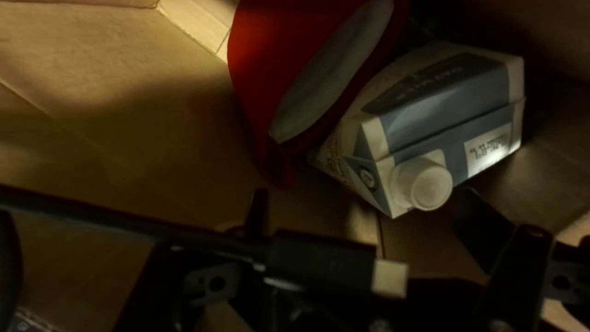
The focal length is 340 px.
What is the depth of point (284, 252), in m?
0.096
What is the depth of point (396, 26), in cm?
23.6
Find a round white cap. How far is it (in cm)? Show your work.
Location: (421, 185)
Edges: (417, 208), (425, 158)
Apparent size = sqrt((425 - 417)**2 + (208 - 158)**2) = 51 px
Actual size ~ 2.7 cm
Distance = focal length * actual size / apparent size = 340 * 2.7 / 51 = 18.0 cm
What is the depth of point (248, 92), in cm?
27.2
